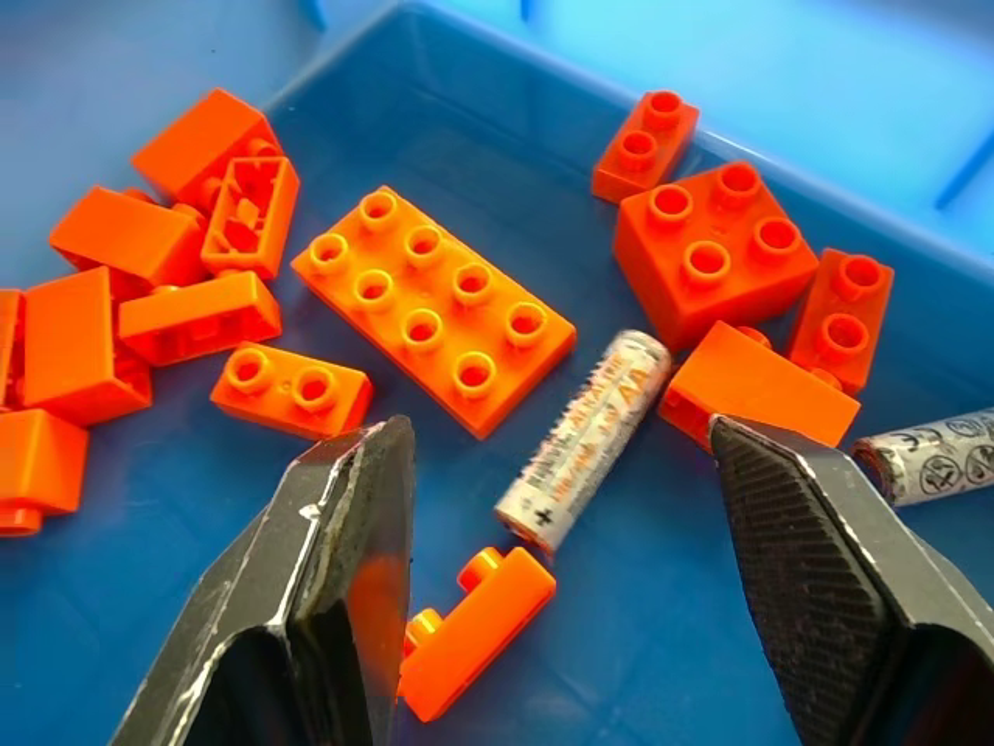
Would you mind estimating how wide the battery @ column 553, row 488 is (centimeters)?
About 1.3cm
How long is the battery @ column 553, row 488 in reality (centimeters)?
About 4.8cm
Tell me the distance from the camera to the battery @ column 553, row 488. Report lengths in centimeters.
About 11.6cm
